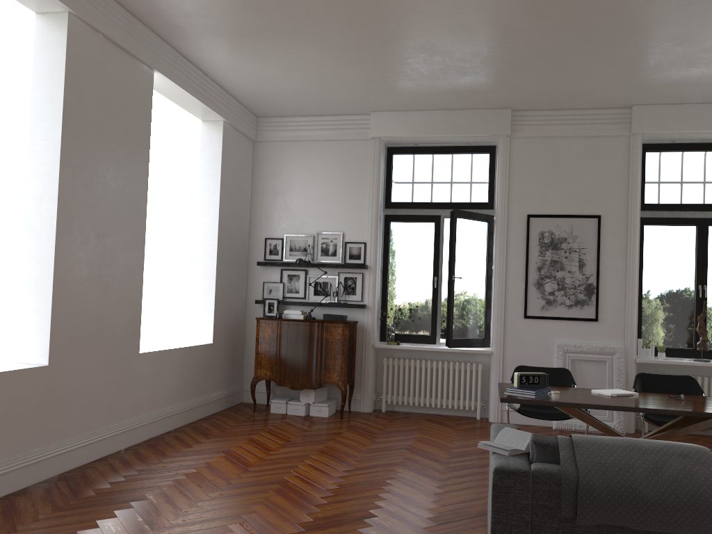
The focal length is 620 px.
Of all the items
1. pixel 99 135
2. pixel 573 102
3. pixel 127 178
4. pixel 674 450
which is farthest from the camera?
pixel 573 102

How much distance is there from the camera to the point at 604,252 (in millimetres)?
7652

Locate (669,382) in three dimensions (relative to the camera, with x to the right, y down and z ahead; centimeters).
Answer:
(311, 101, 610)

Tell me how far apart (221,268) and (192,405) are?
1743 mm

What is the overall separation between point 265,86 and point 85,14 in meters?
2.66

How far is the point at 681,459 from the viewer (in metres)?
3.11

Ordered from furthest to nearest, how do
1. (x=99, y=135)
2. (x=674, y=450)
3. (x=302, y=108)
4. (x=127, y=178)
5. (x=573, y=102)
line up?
(x=302, y=108), (x=573, y=102), (x=127, y=178), (x=99, y=135), (x=674, y=450)

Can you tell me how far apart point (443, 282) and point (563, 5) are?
6.67 meters

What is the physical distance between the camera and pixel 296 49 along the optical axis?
6.25 metres

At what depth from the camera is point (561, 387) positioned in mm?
5668

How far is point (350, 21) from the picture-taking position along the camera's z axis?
5587mm

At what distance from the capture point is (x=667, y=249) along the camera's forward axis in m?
7.76

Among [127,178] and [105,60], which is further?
[127,178]

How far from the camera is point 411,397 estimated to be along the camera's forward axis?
26.9ft

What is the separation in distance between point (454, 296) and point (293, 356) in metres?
2.16

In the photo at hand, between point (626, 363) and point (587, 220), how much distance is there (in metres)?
1.83

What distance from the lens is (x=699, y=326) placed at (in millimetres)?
7479

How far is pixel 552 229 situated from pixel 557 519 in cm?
523

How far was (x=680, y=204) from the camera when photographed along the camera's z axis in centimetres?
773

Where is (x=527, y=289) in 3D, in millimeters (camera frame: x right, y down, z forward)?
(2168, 116, 7797)

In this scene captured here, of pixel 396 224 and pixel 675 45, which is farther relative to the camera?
pixel 396 224

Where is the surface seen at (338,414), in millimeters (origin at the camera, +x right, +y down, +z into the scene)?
(-228, 1727, 7928)

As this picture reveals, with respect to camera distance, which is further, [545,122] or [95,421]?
[545,122]
